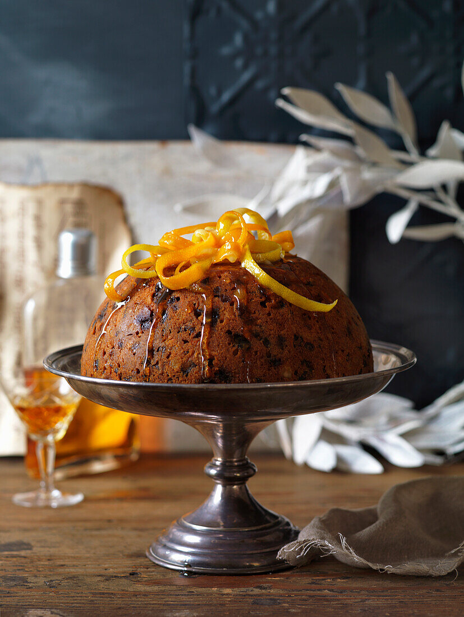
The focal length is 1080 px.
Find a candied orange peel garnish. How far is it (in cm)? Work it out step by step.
Position in the image: (212, 251)
Edges: (122, 259), (336, 300)
Size in pixels = sqrt((336 - 122)^2 + (300 - 259)^2) = 218 px
Real size: about 13.8 cm
Depth = focal length * real size / size in pixels = 1080 * 13.8 / 218 = 68.4 cm
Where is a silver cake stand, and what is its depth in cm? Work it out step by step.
Position in the image: (229, 439)
Edges: (148, 547), (414, 362)
Size in pixels = sqrt((414 - 148)^2 + (547 - 362)^2) = 324 px
Real size: about 20.8 cm
Depth = focal length * real size / size in pixels = 1080 * 20.8 / 324 = 69.3 cm
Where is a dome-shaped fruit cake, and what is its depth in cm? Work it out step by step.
Position in the image: (227, 331)
Edges: (86, 339), (363, 326)
Size in pixels = sqrt((363 - 86)^2 + (339 - 326)^2) = 277 px
Real size: about 16.9 cm
Depth = focal length * real size / size in pixels = 1080 * 16.9 / 277 = 65.9 cm
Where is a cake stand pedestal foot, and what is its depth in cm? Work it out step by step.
Position in the image: (226, 516)
Edges: (215, 574), (243, 423)
Size in pixels = sqrt((243 - 215)^2 + (574 - 423)^2) = 154 px
Real size: about 10.1 cm
Depth = focal length * real size / size in pixels = 1080 * 10.1 / 154 = 70.8 cm
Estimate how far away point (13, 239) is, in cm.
98.2
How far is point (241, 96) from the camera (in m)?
0.991
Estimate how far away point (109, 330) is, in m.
0.678
